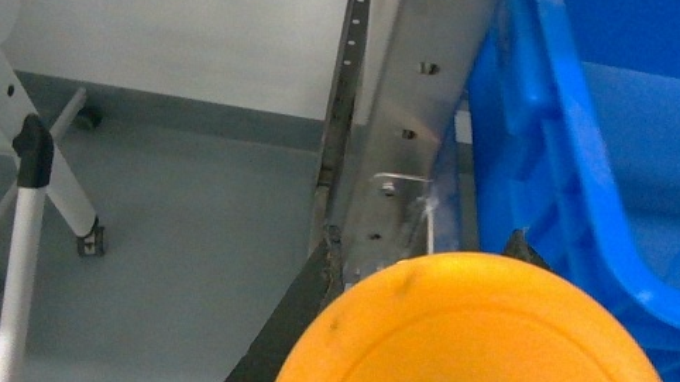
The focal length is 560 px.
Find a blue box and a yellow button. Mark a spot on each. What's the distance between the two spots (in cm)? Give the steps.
Blue box: at (642, 103), depth ≈ 49.9 cm
Yellow button: at (473, 372), depth ≈ 6.2 cm
Offset in the image plane ≈ 23.6 cm
Depth offset = 49.9 - 6.2 = 43.7 cm
Distance = sqrt(offset in the image plane^2 + depth offset^2) = sqrt(23.6^2 + 43.7^2) = 49.7 cm
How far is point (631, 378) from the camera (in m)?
0.062
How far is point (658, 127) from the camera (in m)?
0.487
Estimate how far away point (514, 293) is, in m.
0.066
